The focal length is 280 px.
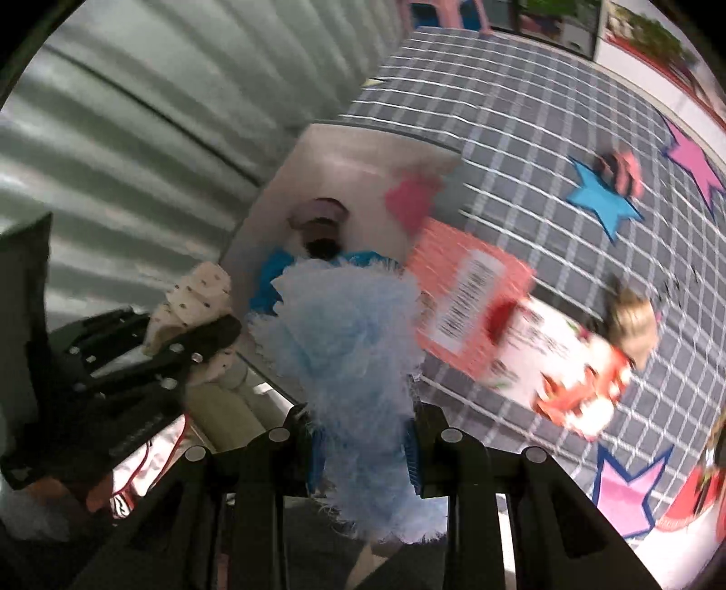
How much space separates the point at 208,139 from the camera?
596 millimetres

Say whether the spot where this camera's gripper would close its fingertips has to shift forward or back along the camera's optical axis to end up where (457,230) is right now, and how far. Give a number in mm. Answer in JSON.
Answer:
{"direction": "forward", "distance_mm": 30}

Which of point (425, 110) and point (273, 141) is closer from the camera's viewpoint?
point (425, 110)

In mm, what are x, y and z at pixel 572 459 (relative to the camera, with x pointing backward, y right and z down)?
(-211, 238, 175)

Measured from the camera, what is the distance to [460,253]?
15.7cm

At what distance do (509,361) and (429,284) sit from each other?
0.111 meters

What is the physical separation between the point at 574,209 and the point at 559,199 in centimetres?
2.4

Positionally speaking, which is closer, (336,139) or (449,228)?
(449,228)

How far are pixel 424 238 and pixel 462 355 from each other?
7.6 centimetres

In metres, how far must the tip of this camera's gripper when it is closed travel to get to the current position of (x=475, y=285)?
0.083

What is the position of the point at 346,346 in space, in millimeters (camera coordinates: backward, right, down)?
(-114, -7, 17)

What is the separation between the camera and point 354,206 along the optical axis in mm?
363

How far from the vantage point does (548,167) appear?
0.276 meters

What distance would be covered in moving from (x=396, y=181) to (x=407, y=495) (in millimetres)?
350

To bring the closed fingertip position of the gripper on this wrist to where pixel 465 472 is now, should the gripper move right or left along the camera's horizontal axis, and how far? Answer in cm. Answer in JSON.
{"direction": "right", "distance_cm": 2.6}

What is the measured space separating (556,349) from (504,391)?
0.059 m

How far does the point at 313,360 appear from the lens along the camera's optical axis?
0.114 meters

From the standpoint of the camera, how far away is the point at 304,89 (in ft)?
2.482

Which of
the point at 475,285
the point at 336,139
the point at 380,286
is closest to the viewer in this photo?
the point at 380,286

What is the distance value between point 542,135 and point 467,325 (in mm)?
349

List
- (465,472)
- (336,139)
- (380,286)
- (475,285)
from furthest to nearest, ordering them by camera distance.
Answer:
(336,139)
(475,285)
(380,286)
(465,472)

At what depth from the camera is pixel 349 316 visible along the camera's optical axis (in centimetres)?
11.8

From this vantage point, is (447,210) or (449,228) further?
(447,210)

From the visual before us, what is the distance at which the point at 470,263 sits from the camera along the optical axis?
0.154 meters

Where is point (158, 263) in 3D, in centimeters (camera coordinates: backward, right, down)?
(-65.2, -60.6, -12.6)

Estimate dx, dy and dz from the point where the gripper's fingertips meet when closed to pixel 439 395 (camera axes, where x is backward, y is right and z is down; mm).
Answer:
(-160, 83, 63)

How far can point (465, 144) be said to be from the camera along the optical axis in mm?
324
